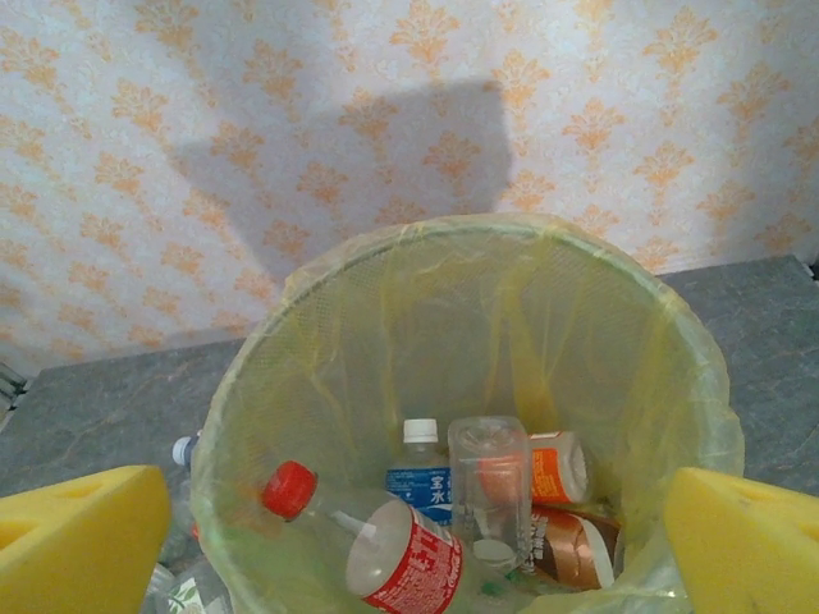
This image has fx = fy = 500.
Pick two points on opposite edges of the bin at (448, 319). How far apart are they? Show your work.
True size ≈ 26.3 cm
Opposite edges: (209, 413), (733, 413)
Size in the image = 733 − 209 = 524 px
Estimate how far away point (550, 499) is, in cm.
40.7
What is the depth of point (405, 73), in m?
0.46
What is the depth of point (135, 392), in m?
0.72
